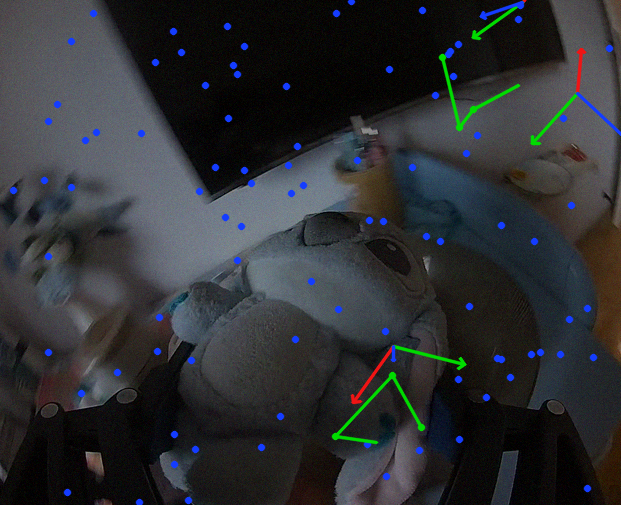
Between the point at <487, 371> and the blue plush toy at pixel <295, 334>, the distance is 210 mm.
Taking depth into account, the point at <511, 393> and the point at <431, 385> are 163 mm apart.
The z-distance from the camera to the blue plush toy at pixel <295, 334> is 88 mm.
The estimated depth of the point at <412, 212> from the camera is 431 mm.
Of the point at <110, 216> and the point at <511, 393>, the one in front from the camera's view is the point at <511, 393>.
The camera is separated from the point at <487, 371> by 205 mm.
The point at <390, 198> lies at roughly 427 mm from the camera.
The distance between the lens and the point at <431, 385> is 83 mm.
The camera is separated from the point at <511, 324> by 213 mm.
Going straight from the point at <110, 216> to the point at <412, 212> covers 553 mm.
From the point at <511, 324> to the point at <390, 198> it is 264 mm.
